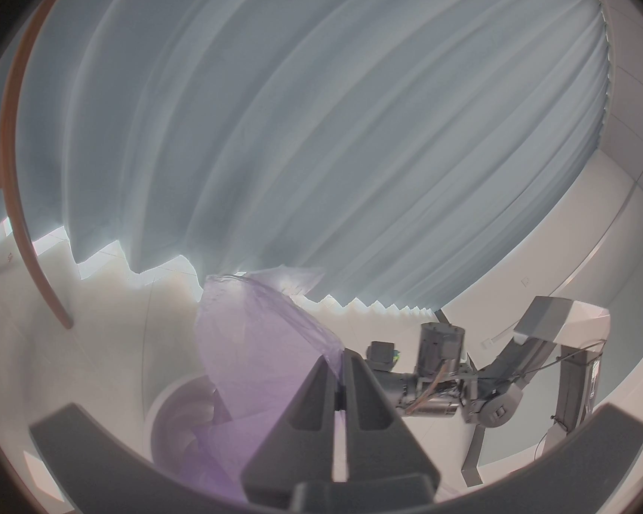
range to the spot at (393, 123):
37.0 centimeters
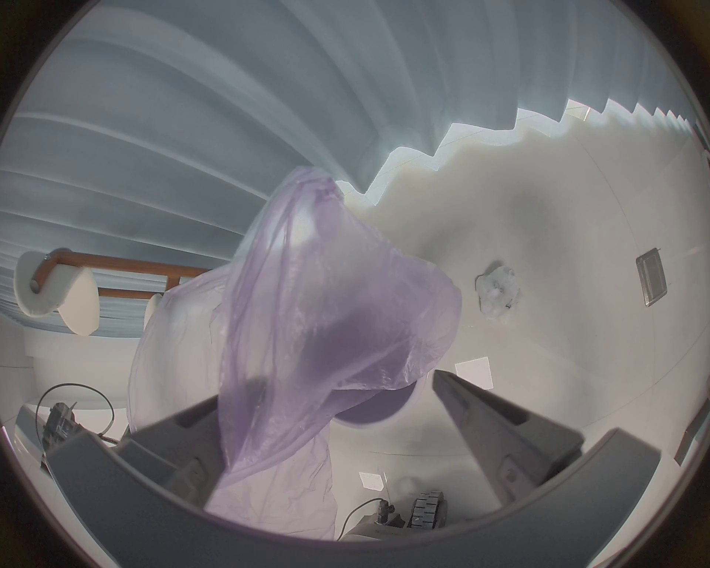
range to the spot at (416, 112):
31.3 centimeters
